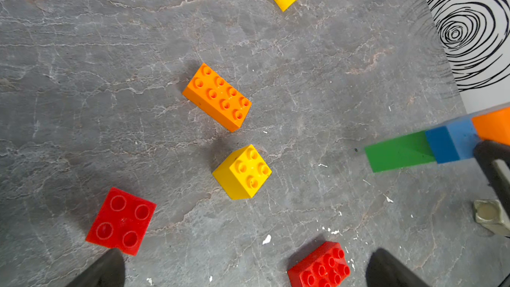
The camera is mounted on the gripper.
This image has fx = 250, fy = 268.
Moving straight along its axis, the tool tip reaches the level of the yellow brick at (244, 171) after 4.3 inches.
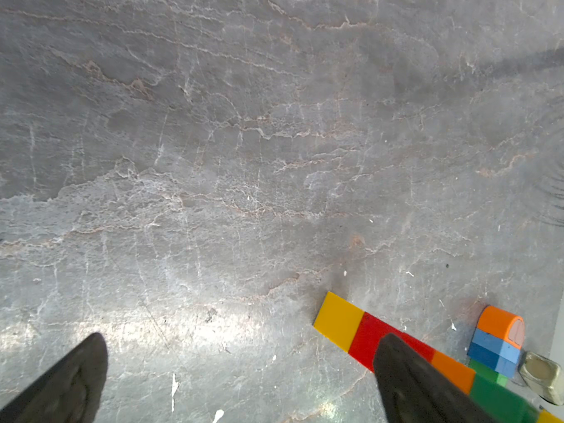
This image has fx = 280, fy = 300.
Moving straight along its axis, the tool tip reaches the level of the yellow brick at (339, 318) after 3.7 inches.
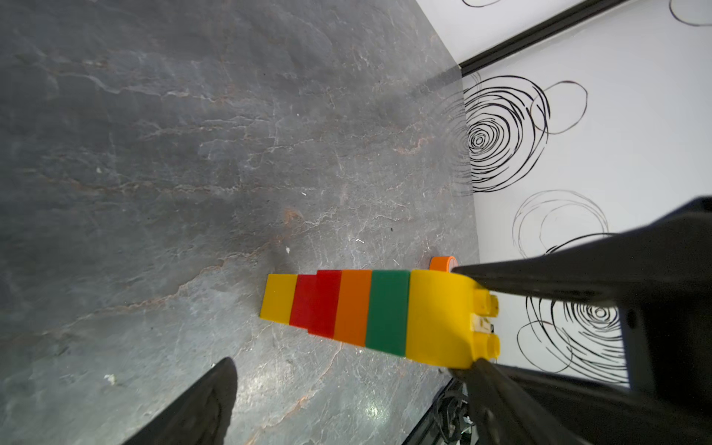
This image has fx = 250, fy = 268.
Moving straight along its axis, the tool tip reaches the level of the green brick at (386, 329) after 0.4 inches.
